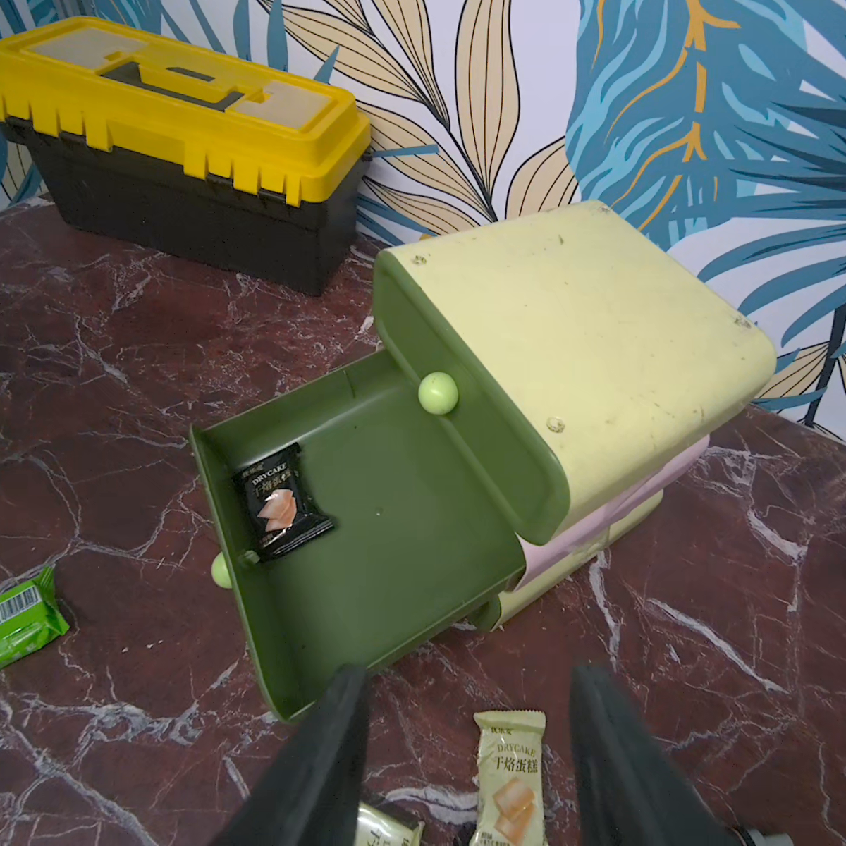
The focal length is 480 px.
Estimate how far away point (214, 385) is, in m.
0.494
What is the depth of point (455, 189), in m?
0.629
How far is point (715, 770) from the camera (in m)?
0.365
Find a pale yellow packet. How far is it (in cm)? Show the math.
Pixel: (510, 775)
Opposite edges: (477, 777), (542, 777)
Size in the image = 542 - 477 = 65 px
Actual size: about 4.5 cm
Depth = focal length * actual size / size in the image = 480 * 4.5 / 65 = 33.2 cm
